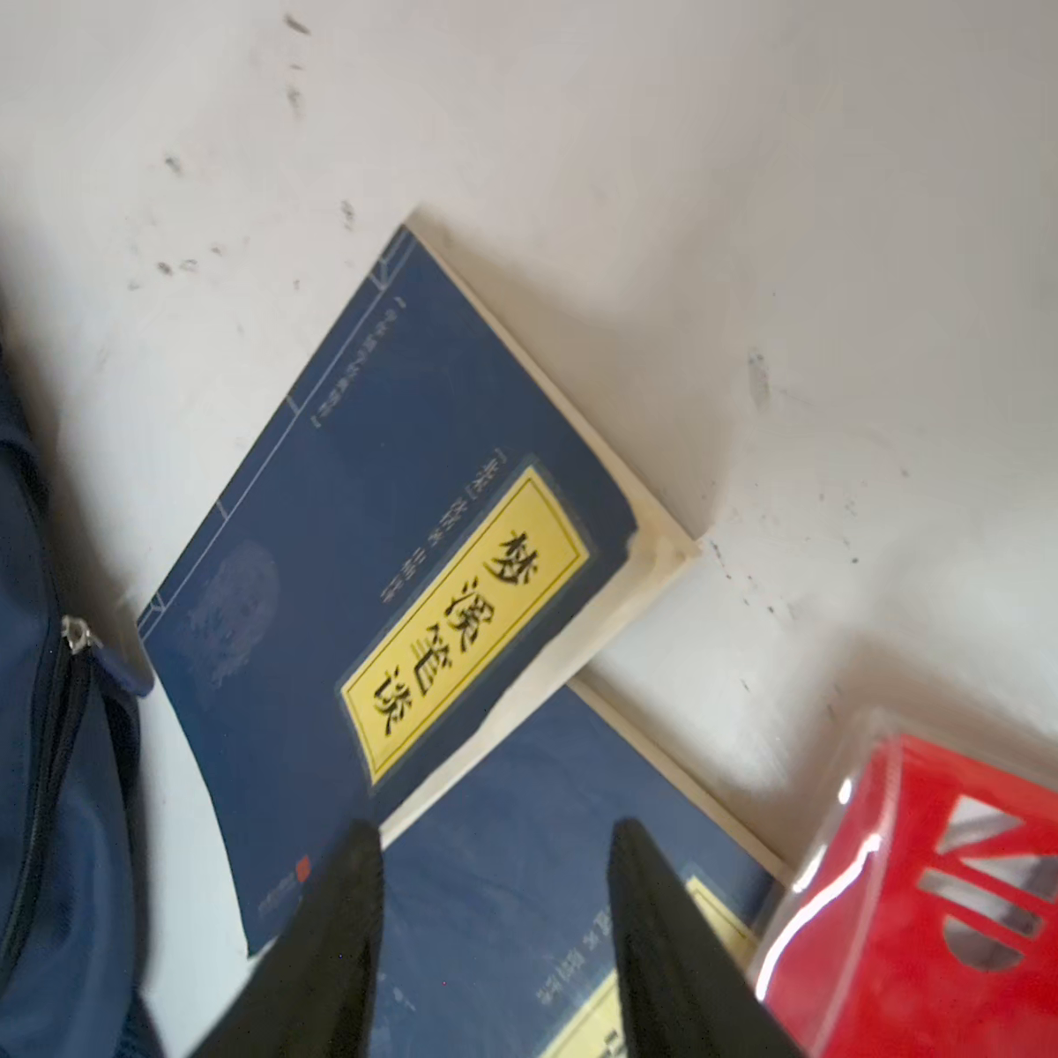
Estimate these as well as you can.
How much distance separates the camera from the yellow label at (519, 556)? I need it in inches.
Somewhere near 6.6in.
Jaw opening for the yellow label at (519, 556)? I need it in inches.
About 1.2in.
